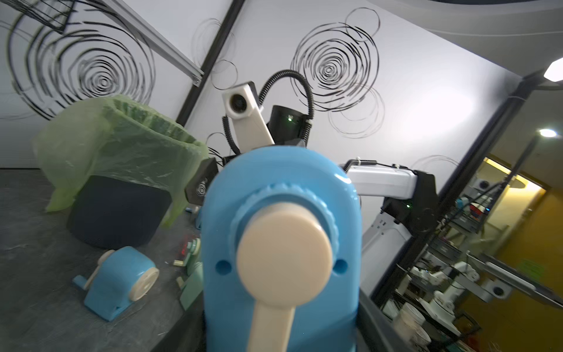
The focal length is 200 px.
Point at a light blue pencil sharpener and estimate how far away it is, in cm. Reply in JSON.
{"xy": [282, 218], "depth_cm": 5.8}
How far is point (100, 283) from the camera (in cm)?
28.5
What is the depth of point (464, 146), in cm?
67.7
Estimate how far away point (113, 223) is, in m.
0.372
